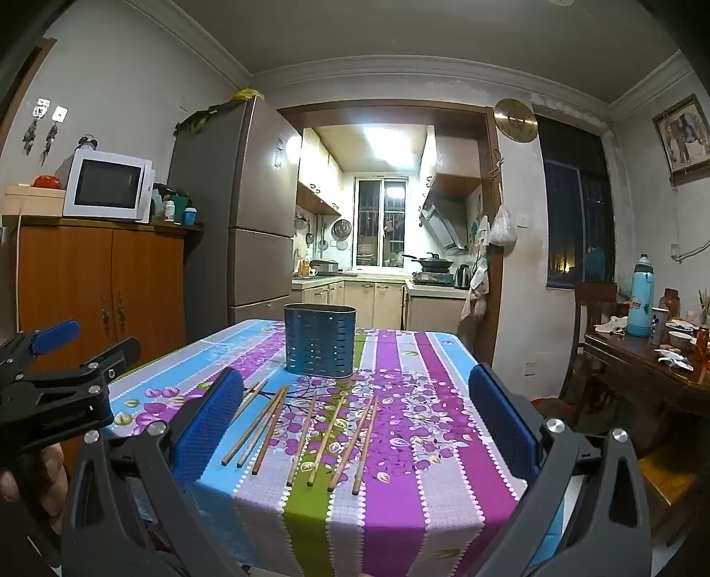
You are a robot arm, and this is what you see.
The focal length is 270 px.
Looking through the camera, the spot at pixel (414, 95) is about 151 cm away.
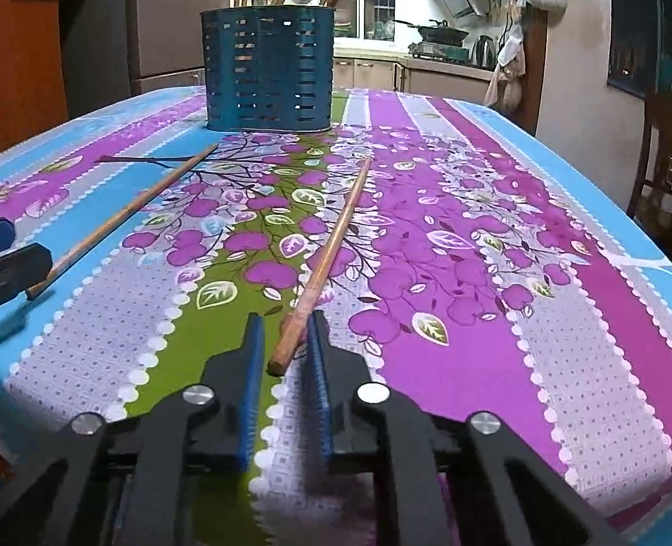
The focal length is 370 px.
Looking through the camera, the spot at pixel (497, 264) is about 18 cm away.
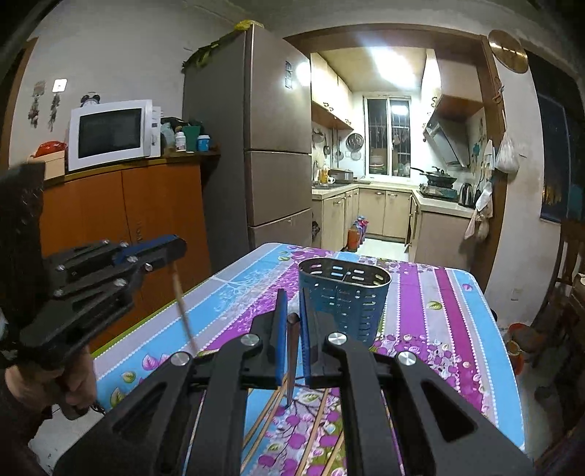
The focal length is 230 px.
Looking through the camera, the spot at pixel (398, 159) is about 314 cm away.
